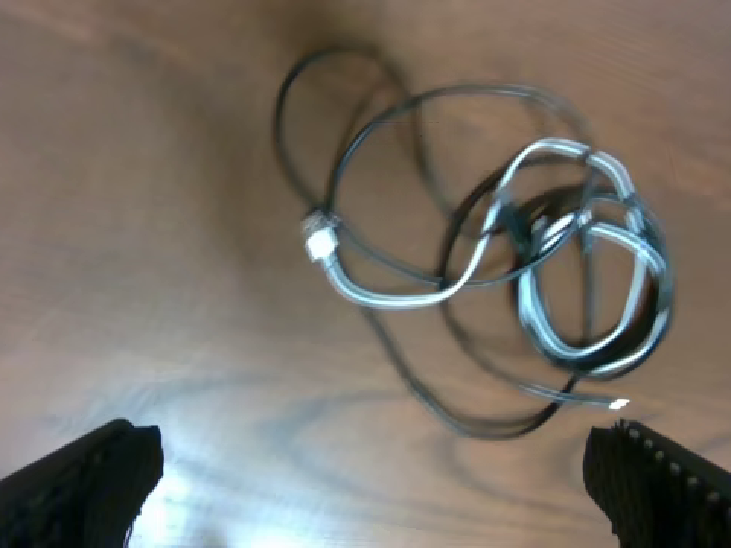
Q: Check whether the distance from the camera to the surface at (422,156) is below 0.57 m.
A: Yes
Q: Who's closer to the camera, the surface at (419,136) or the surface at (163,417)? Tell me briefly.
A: Closer: the surface at (163,417)
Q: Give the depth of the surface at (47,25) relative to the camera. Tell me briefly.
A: That's 0.285 m.
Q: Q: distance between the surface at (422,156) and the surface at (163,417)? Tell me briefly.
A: roughly 0.233 m
